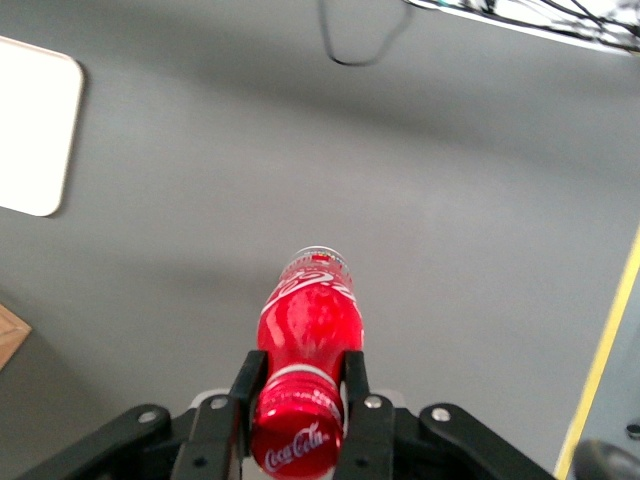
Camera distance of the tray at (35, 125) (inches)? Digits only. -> 24.7
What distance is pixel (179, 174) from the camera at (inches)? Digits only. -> 25.0
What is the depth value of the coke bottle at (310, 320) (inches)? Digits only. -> 6.0
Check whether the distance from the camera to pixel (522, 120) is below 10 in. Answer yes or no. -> No
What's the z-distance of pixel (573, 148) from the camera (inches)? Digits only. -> 24.5
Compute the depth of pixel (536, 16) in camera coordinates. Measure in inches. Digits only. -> 23.6
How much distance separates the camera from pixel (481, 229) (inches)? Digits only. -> 25.2
